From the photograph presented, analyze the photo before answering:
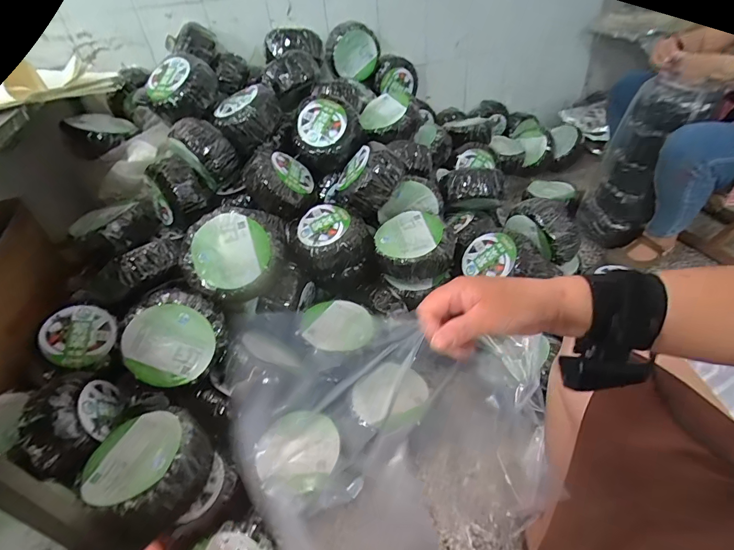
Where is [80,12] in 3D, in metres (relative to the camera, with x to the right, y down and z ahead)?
(-0.837, -0.767, 1.139)

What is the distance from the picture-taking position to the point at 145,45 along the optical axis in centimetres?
123.5

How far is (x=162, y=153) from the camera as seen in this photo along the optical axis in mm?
1062

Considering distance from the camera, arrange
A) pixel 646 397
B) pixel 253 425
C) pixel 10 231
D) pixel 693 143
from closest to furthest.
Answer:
pixel 646 397, pixel 253 425, pixel 693 143, pixel 10 231

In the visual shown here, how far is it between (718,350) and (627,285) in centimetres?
10.3

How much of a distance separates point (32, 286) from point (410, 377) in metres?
0.971

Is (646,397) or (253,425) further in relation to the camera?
(253,425)

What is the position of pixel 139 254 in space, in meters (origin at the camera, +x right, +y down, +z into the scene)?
(-0.500, -0.044, 0.858)

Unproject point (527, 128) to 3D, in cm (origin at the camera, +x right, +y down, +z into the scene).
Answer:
(72.3, -66.0, 175.8)

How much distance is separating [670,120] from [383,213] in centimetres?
79.3

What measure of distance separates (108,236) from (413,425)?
850mm

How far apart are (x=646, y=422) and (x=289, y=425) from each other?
0.591 meters

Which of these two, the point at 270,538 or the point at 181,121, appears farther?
the point at 181,121

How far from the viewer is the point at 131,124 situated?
111.7 cm

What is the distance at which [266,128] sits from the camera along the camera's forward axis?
103.9 cm

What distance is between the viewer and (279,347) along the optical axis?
0.824 meters

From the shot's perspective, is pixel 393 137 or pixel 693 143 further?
pixel 393 137

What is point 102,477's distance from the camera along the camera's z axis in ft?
2.107

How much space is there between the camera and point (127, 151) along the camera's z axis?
3.463 feet

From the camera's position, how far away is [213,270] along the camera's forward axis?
0.822m

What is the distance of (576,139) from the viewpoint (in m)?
1.653

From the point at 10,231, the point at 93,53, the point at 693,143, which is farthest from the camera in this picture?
the point at 93,53

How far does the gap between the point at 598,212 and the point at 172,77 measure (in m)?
1.332
